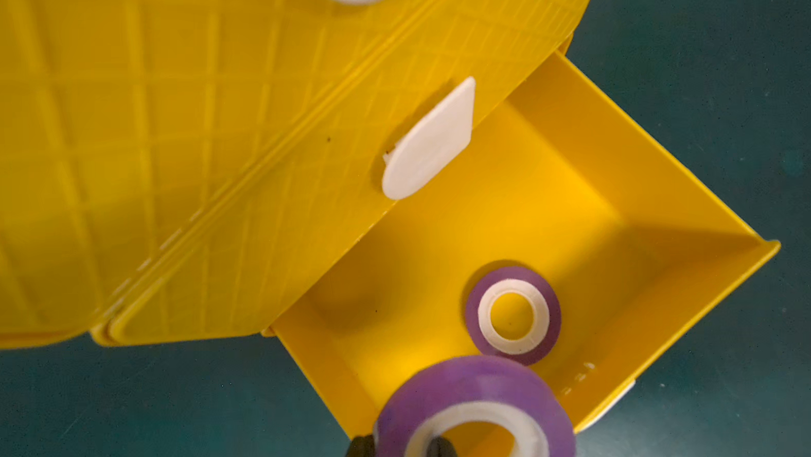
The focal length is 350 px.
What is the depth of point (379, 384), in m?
0.20
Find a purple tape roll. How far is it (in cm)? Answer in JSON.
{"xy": [512, 280], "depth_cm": 19.5}
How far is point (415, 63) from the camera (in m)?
0.09
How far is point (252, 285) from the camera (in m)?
0.11
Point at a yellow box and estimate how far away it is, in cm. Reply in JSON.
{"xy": [563, 193], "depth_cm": 20.5}
